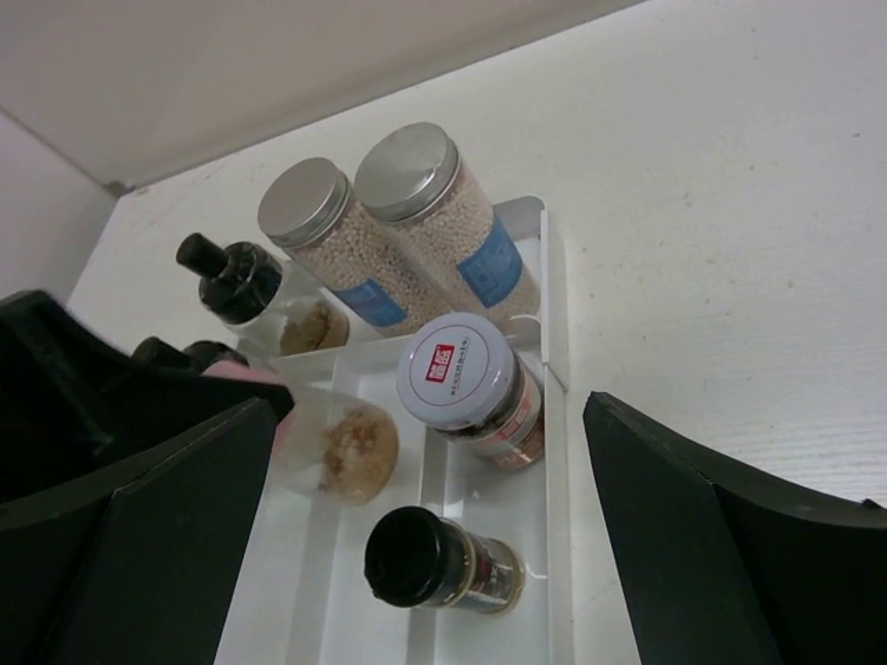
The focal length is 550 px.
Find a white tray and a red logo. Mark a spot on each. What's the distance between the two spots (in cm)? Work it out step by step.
White tray: at (306, 608), depth ≈ 33.7 cm
Red logo: at (441, 359), depth ≈ 27.9 cm
Difference across the image ≈ 17.9 cm
Depth difference = 33.7 - 27.9 = 5.8 cm
Straight-line distance = sqrt(difference across the image^2 + depth difference^2) = sqrt(17.9^2 + 5.8^2) = 18.8 cm
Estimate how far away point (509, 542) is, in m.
0.318
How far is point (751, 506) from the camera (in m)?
0.071
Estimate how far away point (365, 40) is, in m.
0.591
